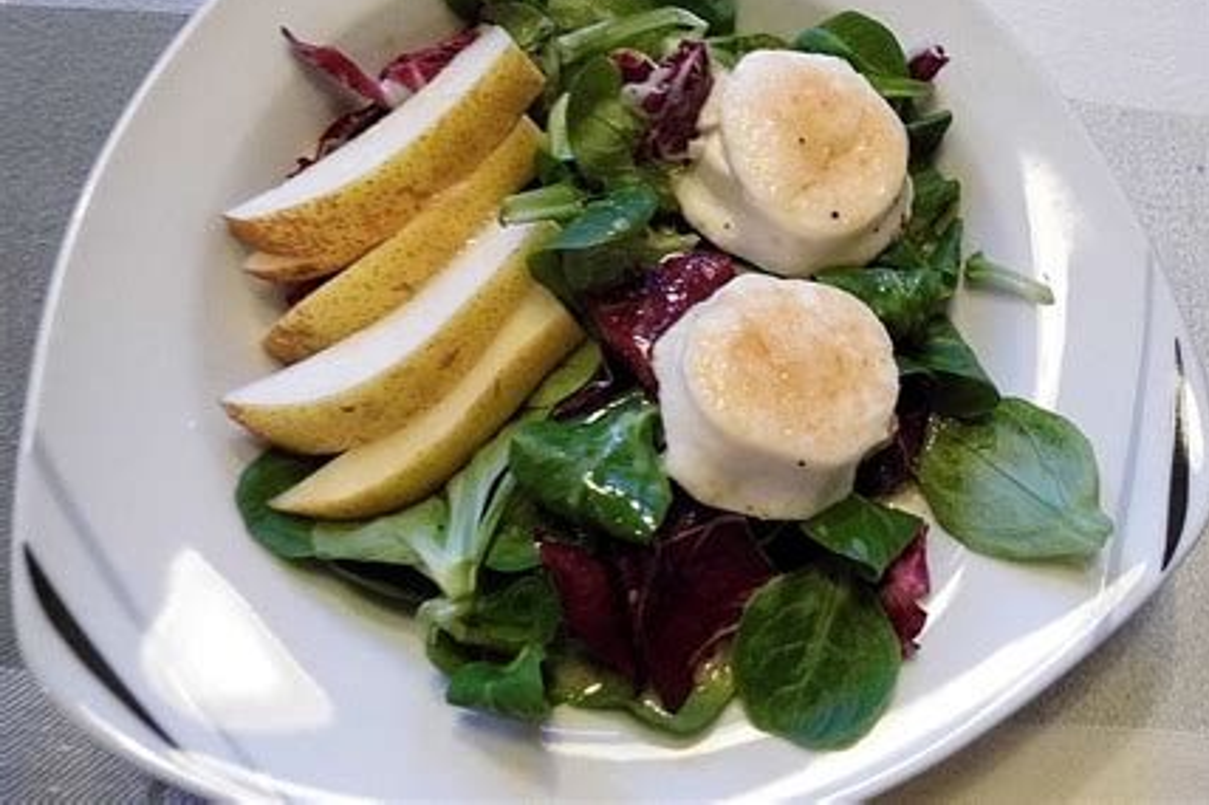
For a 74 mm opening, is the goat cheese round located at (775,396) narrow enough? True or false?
True

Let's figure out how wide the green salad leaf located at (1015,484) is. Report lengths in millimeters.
Approx. 32 mm

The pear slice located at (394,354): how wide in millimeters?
Approx. 20 mm

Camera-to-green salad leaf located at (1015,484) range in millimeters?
Approx. 446 mm

